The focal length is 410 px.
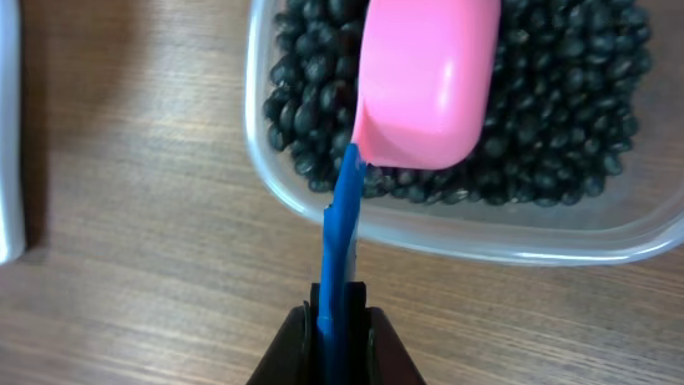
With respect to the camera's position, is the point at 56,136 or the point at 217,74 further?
the point at 56,136

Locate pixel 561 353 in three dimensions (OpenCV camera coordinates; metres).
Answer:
(0.112, 0.082, 0.208)

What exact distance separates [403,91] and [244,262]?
15.0cm

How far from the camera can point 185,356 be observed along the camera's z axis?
0.816 feet

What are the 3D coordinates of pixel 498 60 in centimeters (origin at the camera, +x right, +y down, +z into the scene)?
(6.7, -5.6, 16.9)

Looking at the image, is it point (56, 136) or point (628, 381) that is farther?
point (56, 136)

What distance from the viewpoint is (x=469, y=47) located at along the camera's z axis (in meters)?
0.12

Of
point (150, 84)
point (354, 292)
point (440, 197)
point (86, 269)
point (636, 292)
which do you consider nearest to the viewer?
point (354, 292)

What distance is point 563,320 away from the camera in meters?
0.21

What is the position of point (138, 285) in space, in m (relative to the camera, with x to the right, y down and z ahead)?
(-0.125, 0.057, 0.248)

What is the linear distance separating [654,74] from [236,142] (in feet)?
0.69

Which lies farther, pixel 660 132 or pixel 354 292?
pixel 660 132

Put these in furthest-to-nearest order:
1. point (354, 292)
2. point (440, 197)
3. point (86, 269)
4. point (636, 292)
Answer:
point (86, 269)
point (636, 292)
point (440, 197)
point (354, 292)

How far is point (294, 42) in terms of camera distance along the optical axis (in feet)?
0.46

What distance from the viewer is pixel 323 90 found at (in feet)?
0.46

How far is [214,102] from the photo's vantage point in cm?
22.4

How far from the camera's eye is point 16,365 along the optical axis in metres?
0.27

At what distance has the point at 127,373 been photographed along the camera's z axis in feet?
0.85

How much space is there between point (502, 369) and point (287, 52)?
191mm

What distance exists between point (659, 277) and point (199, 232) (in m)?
0.24

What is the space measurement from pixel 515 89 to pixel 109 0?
8.89 inches

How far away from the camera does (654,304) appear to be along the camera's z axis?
0.646 feet

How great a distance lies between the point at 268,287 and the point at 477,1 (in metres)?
0.18
